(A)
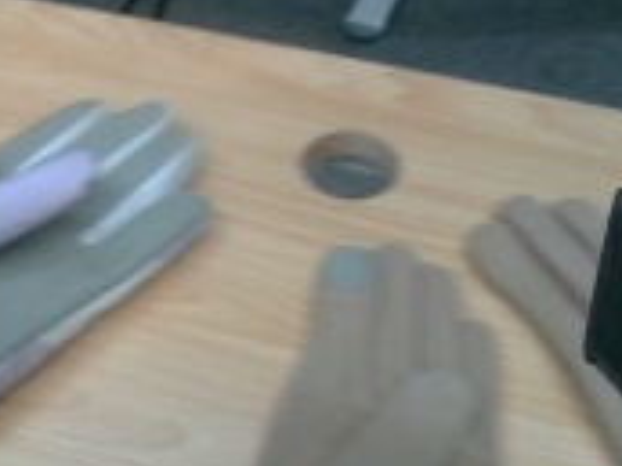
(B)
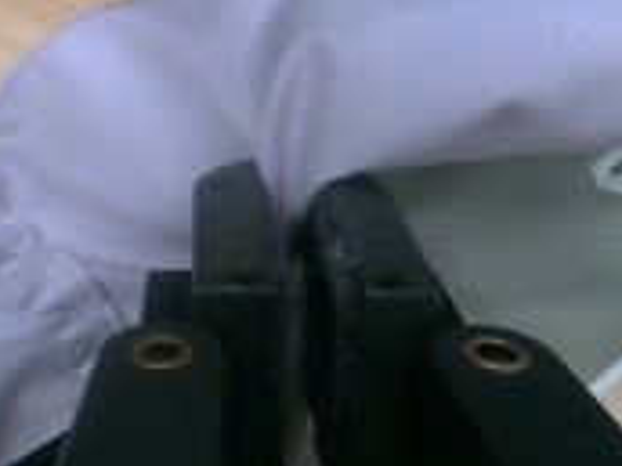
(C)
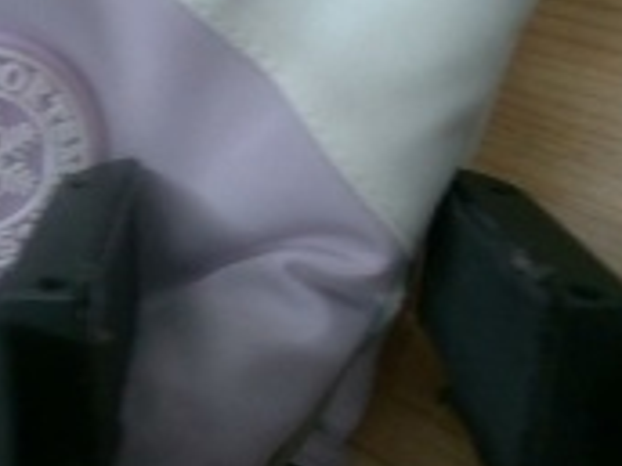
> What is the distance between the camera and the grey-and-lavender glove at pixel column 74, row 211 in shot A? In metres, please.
0.346
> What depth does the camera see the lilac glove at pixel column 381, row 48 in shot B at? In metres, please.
0.090
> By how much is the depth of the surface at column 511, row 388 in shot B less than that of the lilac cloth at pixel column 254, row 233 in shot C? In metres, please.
0.027
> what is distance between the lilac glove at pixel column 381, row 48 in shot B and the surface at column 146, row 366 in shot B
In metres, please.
0.046
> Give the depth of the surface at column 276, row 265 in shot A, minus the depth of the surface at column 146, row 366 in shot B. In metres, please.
0.294
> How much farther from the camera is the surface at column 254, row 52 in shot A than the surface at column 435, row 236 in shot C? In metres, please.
0.364
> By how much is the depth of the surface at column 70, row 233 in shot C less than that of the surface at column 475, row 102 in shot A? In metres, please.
0.361
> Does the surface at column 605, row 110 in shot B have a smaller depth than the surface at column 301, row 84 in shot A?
yes
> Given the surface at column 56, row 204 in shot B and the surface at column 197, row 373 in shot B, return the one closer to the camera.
surface at column 197, row 373 in shot B
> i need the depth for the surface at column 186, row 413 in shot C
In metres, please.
0.093
